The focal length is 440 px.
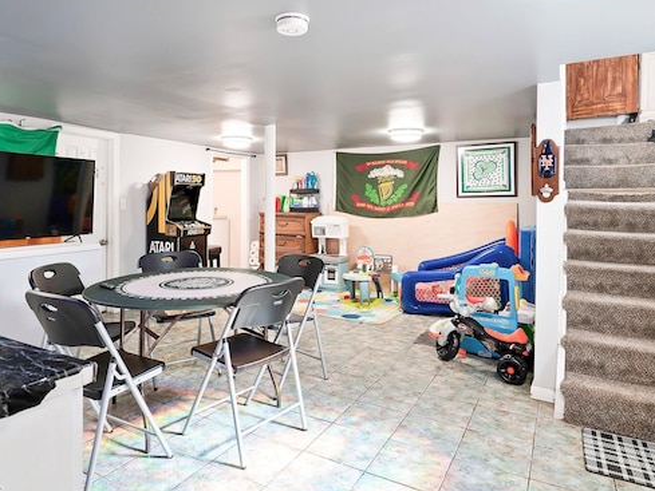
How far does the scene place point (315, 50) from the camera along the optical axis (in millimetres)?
2508

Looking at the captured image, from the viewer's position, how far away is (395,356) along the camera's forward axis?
3926 mm

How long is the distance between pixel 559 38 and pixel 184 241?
454 cm

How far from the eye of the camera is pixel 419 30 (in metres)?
2.25

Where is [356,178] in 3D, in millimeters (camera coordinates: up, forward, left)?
(1050, 6927, -448)

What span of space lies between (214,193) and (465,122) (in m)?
4.73

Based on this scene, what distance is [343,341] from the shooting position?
431cm

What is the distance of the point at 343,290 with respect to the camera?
663 cm

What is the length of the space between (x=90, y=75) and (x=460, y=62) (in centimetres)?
247

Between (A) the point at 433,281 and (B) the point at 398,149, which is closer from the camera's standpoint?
(A) the point at 433,281

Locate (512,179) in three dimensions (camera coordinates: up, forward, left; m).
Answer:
(0.88, 6.03, -2.44)

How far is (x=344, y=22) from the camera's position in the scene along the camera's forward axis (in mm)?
2123

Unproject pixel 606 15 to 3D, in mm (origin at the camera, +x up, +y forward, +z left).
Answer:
(1077, 2124, -1295)

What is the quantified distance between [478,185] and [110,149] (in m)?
4.83

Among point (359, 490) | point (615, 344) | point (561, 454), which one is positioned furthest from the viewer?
point (615, 344)

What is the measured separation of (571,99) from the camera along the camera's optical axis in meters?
5.53

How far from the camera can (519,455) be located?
242cm

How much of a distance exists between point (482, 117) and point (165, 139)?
3.99 metres

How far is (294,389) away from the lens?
3.18m

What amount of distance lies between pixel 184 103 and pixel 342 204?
367 centimetres

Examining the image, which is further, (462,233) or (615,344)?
(462,233)

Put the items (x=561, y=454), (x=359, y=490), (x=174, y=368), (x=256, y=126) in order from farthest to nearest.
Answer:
(x=256, y=126) → (x=174, y=368) → (x=561, y=454) → (x=359, y=490)

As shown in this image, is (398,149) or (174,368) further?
(398,149)
